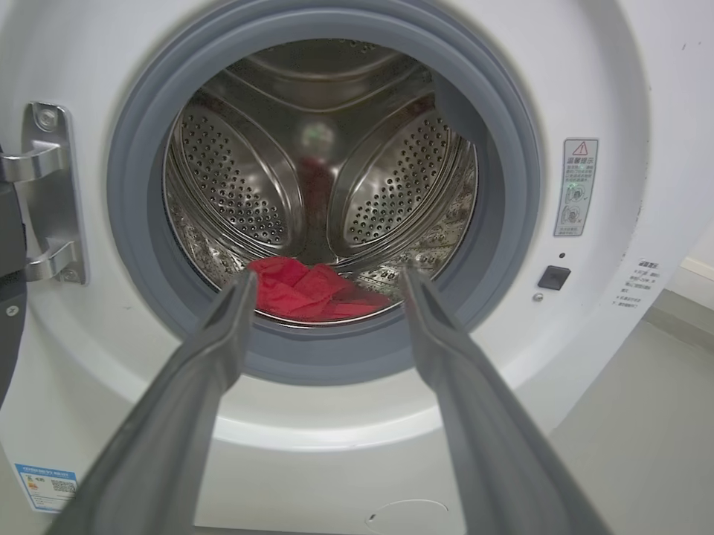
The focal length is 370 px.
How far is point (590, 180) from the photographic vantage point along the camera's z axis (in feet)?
0.97

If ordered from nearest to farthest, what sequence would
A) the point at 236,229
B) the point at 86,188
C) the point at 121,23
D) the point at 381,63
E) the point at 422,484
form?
the point at 121,23
the point at 86,188
the point at 422,484
the point at 381,63
the point at 236,229

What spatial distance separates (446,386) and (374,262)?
67.3 centimetres

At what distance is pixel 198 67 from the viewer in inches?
8.82

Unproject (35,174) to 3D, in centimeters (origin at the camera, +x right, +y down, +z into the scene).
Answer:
(-20.9, -6.1, 22.1)

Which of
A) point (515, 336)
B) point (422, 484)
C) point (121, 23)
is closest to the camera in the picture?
point (121, 23)

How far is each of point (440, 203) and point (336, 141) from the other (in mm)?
225

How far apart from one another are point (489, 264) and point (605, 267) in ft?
0.32

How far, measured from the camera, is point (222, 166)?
64.3 centimetres

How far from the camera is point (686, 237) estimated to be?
0.31 meters

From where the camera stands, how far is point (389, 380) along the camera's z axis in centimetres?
39.4

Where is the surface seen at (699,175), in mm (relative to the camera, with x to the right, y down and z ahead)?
(258, -69, 280)

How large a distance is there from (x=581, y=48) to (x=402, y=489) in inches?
19.46

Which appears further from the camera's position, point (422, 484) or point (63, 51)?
point (422, 484)

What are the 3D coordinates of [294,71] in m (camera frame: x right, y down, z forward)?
(-0.098, -0.304, 0.556)

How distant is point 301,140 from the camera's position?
0.62 m

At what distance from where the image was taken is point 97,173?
0.25 m

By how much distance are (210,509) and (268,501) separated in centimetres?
7.7

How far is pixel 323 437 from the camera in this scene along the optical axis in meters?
0.42

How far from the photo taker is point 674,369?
3.714ft

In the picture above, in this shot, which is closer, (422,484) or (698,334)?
(422,484)

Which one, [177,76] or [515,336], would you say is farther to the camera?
[515,336]

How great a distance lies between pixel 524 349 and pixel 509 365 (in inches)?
0.92
